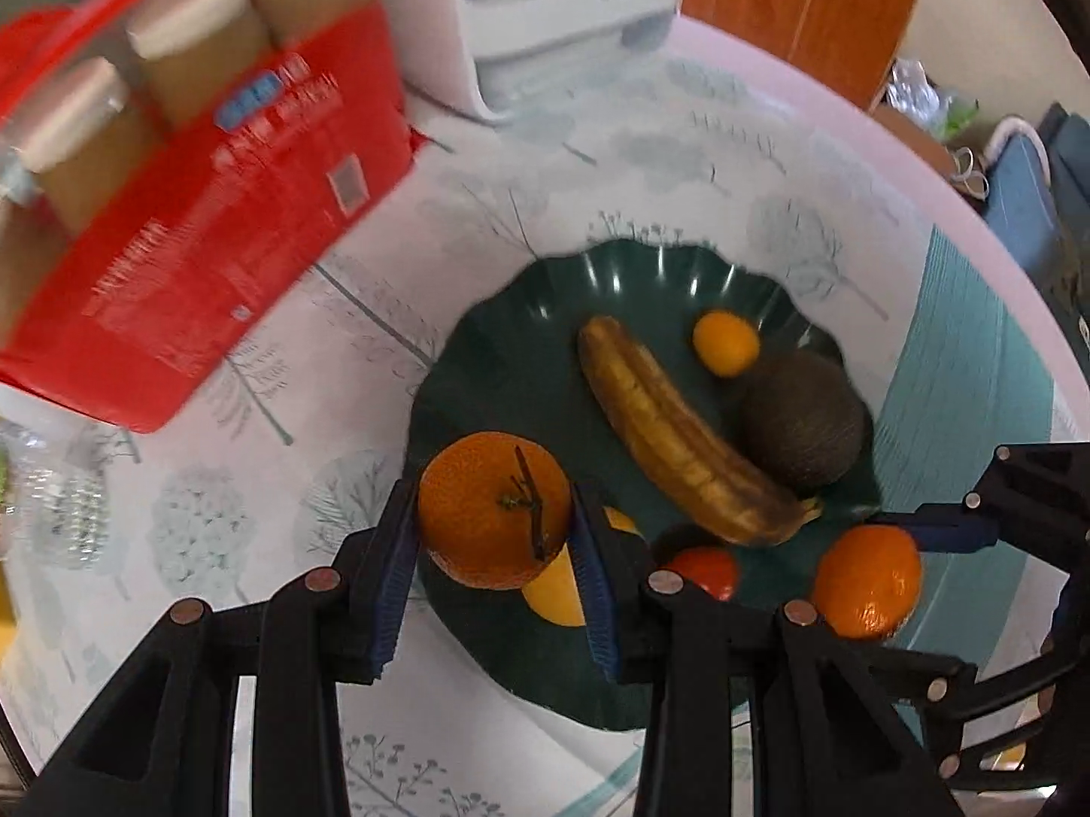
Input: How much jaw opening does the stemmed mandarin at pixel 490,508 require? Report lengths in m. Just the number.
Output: 0.036
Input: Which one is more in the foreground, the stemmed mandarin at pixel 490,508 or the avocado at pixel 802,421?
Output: stemmed mandarin
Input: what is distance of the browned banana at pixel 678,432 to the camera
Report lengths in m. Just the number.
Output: 0.177
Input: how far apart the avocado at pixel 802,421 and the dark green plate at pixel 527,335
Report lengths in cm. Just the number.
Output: 13.7
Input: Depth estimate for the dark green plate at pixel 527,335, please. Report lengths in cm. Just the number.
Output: 23.0
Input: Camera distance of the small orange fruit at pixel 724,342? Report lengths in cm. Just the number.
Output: 20.4
